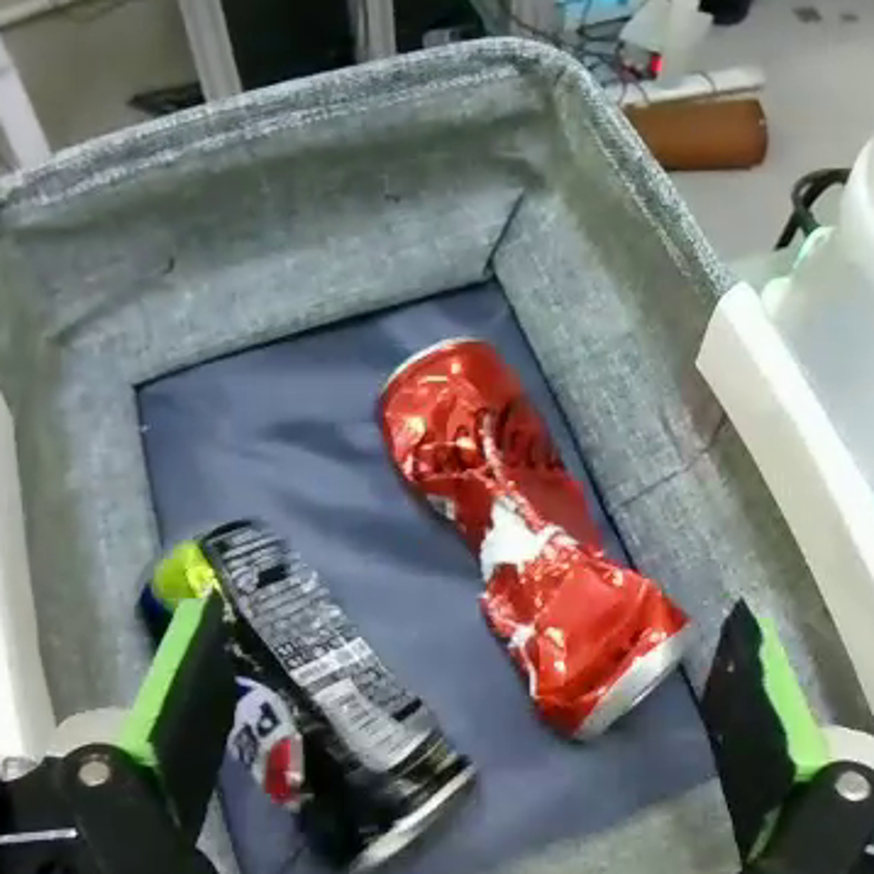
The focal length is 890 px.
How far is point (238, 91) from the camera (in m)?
1.352
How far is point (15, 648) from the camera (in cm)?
20.8
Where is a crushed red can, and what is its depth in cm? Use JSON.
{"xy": [589, 628], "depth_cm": 24.9}
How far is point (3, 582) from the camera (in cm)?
21.4
